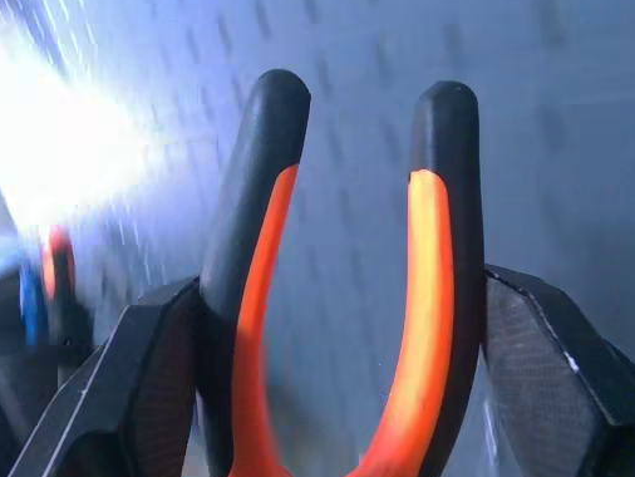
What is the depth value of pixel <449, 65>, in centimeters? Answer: I'd say 14.6 centimeters.
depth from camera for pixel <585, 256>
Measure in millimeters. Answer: 142 millimeters.
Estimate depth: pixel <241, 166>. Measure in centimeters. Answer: Its depth is about 9.1 centimeters.
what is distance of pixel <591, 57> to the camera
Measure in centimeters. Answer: Depth: 12.3 centimeters.
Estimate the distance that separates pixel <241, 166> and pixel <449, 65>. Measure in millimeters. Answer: I'd say 85 millimeters.
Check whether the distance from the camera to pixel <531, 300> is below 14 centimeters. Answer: yes
